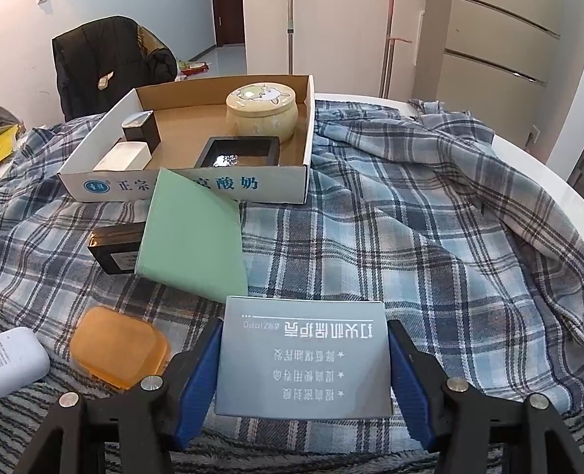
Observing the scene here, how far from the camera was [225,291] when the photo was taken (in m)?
0.17

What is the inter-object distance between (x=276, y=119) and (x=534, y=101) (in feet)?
4.46

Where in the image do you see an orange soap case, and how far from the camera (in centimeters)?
(119, 348), 14.0 centimeters

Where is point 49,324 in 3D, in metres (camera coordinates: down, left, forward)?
(0.064, 0.183, 0.165)

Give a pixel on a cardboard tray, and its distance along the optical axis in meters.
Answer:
(282, 186), 0.227 meters

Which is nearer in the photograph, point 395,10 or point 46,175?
point 46,175

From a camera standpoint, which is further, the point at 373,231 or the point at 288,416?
the point at 373,231

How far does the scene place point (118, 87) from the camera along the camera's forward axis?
1.14m

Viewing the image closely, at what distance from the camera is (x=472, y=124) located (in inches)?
11.39

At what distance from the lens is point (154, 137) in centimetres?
29.3

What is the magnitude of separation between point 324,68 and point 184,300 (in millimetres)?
1620

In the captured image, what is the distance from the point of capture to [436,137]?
0.25m

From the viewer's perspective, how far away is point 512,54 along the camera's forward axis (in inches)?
31.64

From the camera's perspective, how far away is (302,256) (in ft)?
0.68

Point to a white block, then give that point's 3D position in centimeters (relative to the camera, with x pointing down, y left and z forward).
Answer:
[123,157], at (-8.0, 16.8, 26.1)

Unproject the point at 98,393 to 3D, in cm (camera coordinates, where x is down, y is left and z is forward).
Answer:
(8.4, 10.7, 12.4)

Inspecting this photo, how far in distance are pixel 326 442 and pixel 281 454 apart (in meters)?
0.03

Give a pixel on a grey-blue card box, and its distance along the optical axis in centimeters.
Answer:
(303,358), 10.1 centimeters

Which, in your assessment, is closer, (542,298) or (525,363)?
(525,363)

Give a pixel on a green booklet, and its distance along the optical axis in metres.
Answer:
[190,238], 0.178 metres

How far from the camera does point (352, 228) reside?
8.88 inches

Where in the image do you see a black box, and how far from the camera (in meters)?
(114, 250), 0.180 meters

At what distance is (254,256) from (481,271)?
0.17 m
